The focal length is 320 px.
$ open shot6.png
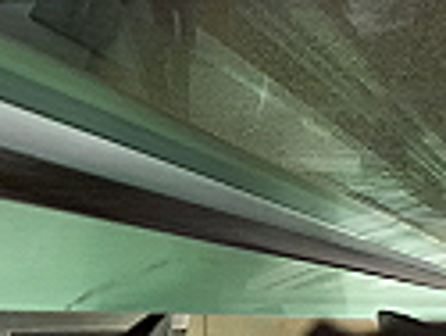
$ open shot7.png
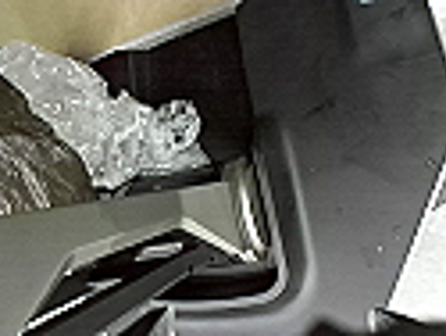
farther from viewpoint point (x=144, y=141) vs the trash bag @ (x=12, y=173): Point (x=144, y=141).
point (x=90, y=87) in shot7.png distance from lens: 36.9 centimeters.
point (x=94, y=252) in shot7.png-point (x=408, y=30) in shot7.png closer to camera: Point (x=94, y=252) in shot7.png.
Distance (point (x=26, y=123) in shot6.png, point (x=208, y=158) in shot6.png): 5.7 centimeters.
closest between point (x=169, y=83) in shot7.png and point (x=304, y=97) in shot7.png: Point (x=304, y=97) in shot7.png.
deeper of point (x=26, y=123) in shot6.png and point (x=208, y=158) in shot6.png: Point (x=208, y=158) in shot6.png.
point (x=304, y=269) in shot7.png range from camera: 38.3 centimeters.
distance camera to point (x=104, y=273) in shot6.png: 8.7 centimeters.
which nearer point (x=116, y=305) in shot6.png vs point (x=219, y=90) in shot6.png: Point (x=116, y=305) in shot6.png.
